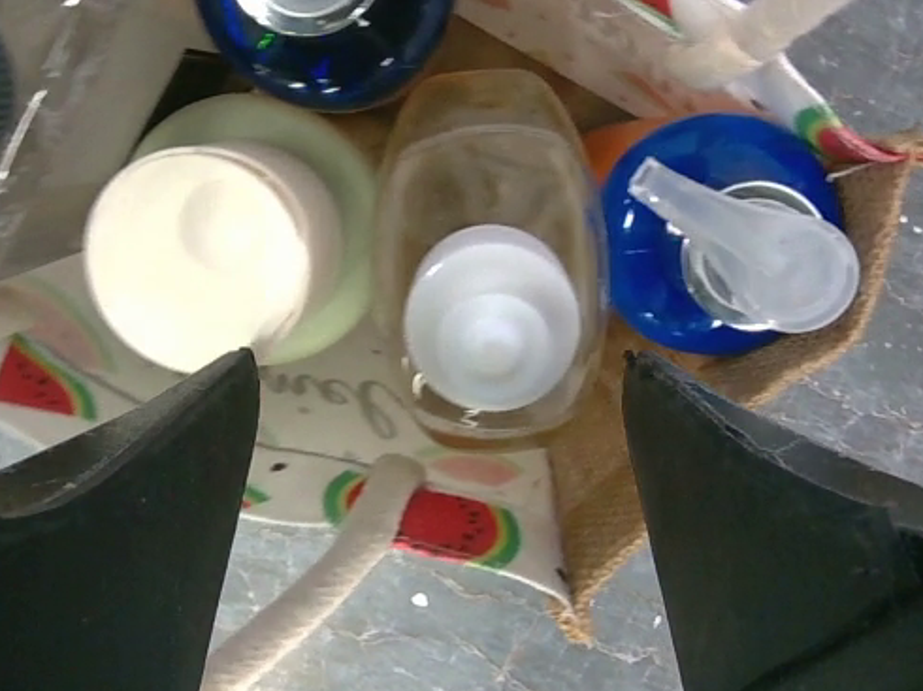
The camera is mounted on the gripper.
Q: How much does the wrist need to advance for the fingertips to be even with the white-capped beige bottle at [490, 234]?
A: 1.0 cm
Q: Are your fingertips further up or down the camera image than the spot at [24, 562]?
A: up
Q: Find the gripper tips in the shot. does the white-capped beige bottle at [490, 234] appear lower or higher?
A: higher
